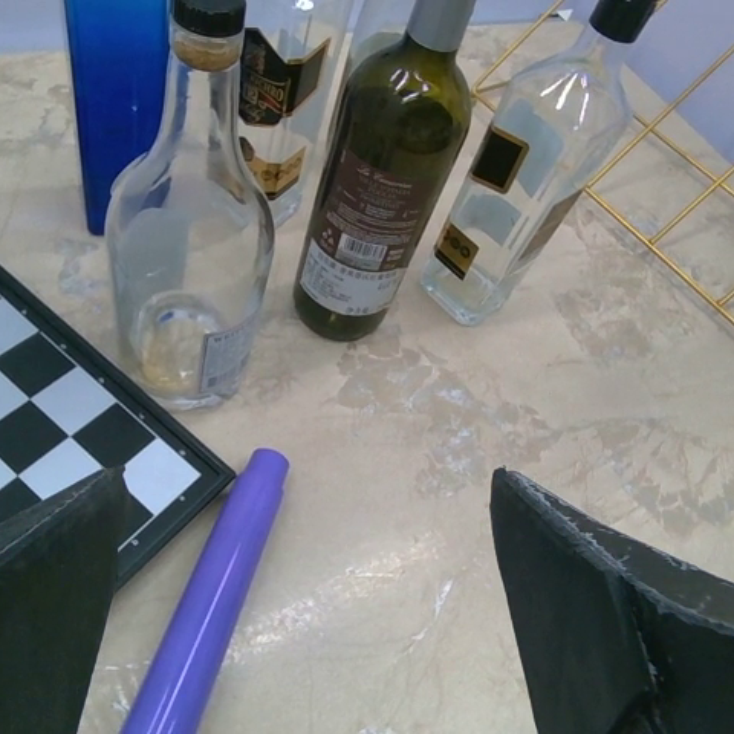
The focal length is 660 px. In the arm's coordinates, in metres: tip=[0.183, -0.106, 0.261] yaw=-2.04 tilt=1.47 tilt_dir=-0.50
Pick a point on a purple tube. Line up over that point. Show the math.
Purple tube: at (173, 695)
Where the gripper would land: (220, 686)
Gap right in the image ~ -0.024 m
Gap up in the image ~ -0.010 m
Image right, in the arm's axes = (cos(yaw), sin(yaw)) = (cos(-2.04), sin(-2.04)) = (-0.452, -0.892)
Image up, in the arm's axes = (-sin(yaw), cos(yaw)) = (0.892, -0.452)
Move = gap right * image right + gap up * image up = -0.024 * (-0.452, -0.892) + (-0.010) * (0.892, -0.452) = (0.002, 0.026) m
New position = tip + move = (0.183, -0.106) + (0.002, 0.026) = (0.185, -0.080) m
Length of the move = sqrt(0.002**2 + 0.026**2) = 0.026 m
Already lined up (within 0.02 m)? 0.026 >= 0.02, so no
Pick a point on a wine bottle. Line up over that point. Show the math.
Wine bottle: at (402, 103)
Where the gripper would land: (220, 686)
Gap right in the image ~ 0.054 m
Gap up in the image ~ 0.247 m
Image right, in the arm's axes = (cos(yaw), sin(yaw)) = (cos(-2.04), sin(-2.04)) = (-0.452, -0.892)
Image up, in the arm's axes = (-sin(yaw), cos(yaw)) = (0.892, -0.452)
Move = gap right * image right + gap up * image up = 0.054 * (-0.452, -0.892) + 0.247 * (0.892, -0.452) = (0.196, -0.160) m
New position = tip + move = (0.183, -0.106) + (0.196, -0.160) = (0.379, -0.266) m
Length of the move = sqrt(0.196**2 + (-0.160)**2) = 0.253 m
Already lined up (within 0.02 m)? 0.253 >= 0.02, so no
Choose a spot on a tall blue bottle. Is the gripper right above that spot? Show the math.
Tall blue bottle: at (120, 49)
Where the gripper would land: (220, 686)
Gap right in the image ~ -0.104 m
Gap up in the image ~ 0.313 m
Image right, in the arm's axes = (cos(yaw), sin(yaw)) = (cos(-2.04), sin(-2.04)) = (-0.452, -0.892)
Image up, in the arm's axes = (-sin(yaw), cos(yaw)) = (0.892, -0.452)
Move = gap right * image right + gap up * image up = -0.104 * (-0.452, -0.892) + 0.313 * (0.892, -0.452) = (0.326, -0.049) m
New position = tip + move = (0.183, -0.106) + (0.326, -0.049) = (0.509, -0.155) m
Length of the move = sqrt(0.326**2 + (-0.049)**2) = 0.330 m
Lined up (within 0.02 m)? 0.330 >= 0.02, so no
